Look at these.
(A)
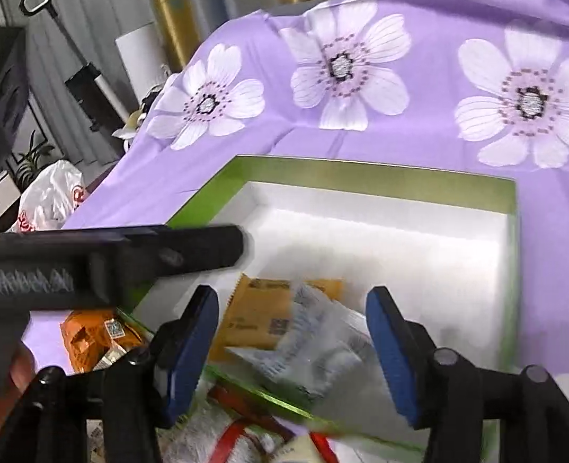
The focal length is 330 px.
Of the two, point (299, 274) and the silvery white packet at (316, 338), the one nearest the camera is the silvery white packet at (316, 338).
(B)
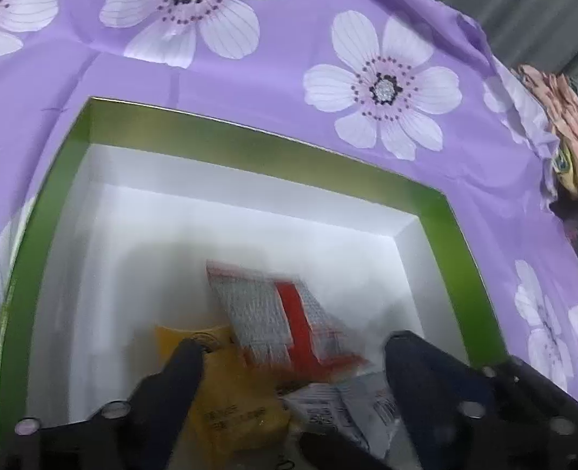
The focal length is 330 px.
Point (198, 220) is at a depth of 221 mm.
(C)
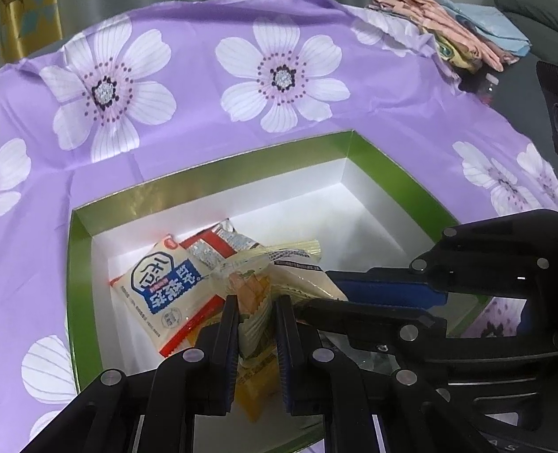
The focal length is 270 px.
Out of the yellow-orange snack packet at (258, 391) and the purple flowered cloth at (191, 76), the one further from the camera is the purple flowered cloth.
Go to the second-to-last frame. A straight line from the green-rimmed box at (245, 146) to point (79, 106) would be 163 mm long.
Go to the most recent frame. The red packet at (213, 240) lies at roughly 218 mm from the camera.
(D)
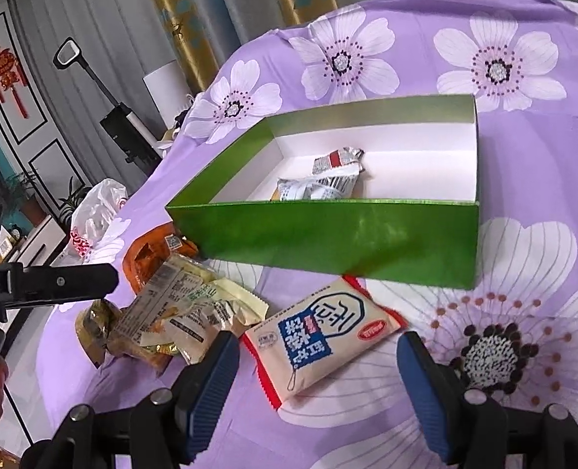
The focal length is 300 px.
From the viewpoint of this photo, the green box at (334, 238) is 199 mm away.
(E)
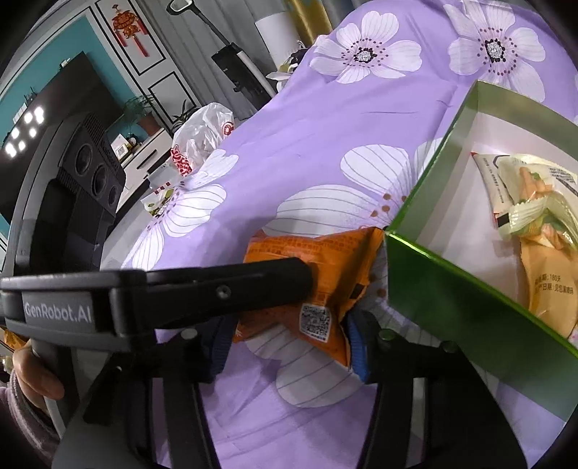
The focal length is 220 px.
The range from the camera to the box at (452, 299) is 58 mm.
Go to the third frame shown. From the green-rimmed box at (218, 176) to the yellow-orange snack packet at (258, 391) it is 165 mm.
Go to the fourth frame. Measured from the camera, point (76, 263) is 815 mm away.
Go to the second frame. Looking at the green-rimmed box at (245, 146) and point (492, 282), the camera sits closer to the green-rimmed box at (245, 146).
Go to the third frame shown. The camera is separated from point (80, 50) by 263 mm.
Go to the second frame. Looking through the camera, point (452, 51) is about 412 mm away.
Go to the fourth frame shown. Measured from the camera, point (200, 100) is 705 mm away.
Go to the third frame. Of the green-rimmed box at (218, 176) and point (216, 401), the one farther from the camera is the green-rimmed box at (218, 176).
